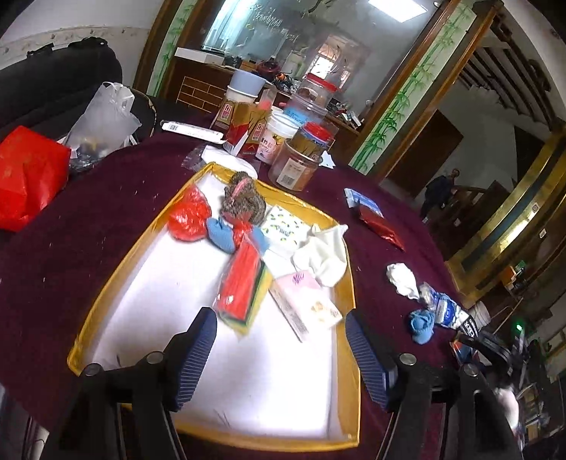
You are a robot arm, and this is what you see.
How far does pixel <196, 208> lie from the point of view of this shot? roughly 9.9 in
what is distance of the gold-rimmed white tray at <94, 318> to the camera roughly 4.6 in
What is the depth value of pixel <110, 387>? roughly 2.0 in
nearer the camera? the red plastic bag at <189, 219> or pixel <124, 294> pixel <124, 294>
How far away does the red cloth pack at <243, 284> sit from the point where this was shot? roughly 8.4 in
